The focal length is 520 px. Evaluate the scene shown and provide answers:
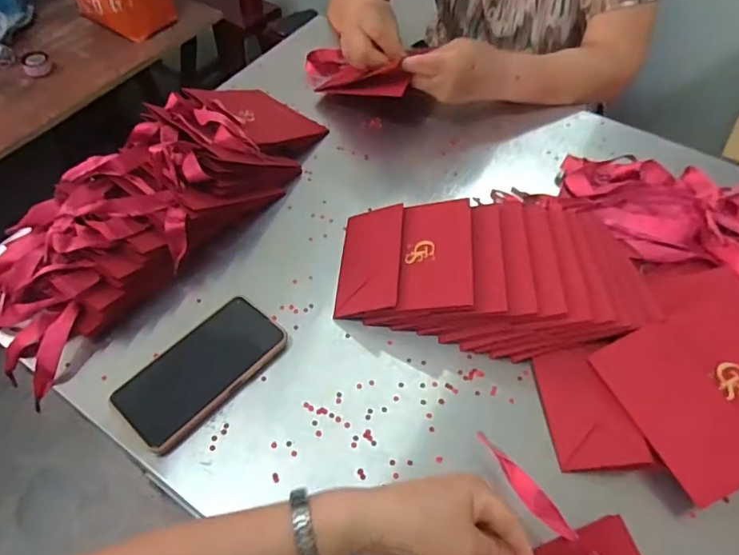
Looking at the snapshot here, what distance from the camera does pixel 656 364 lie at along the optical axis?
47.8 cm

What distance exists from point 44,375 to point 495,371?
43.1 centimetres

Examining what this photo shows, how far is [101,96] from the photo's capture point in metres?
1.216

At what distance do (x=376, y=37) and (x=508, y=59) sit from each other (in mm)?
170

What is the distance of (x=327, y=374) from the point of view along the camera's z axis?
494 mm

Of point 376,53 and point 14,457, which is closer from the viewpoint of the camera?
point 376,53

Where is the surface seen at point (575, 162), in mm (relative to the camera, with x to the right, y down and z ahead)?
(252, -141, 675)

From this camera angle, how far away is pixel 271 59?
2.683 ft

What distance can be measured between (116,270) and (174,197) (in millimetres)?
102

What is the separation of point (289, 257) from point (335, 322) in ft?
0.332

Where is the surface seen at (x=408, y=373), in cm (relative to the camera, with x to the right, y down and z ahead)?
(3.6, 9.2, 50.2)

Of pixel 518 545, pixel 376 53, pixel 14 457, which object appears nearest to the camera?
pixel 518 545

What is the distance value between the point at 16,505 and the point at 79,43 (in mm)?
1120

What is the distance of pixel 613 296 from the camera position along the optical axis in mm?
506

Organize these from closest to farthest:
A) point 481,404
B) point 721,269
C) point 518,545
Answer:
point 518,545 < point 481,404 < point 721,269

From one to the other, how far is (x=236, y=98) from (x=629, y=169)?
0.502 metres

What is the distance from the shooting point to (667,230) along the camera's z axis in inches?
23.10

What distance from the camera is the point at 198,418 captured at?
448mm

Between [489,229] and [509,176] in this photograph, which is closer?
[489,229]

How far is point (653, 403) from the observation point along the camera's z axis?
46.3 cm

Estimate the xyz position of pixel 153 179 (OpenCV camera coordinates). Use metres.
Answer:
(-0.237, -0.107, 0.550)

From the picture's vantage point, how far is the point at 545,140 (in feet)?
2.373

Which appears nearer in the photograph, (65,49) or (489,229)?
(489,229)
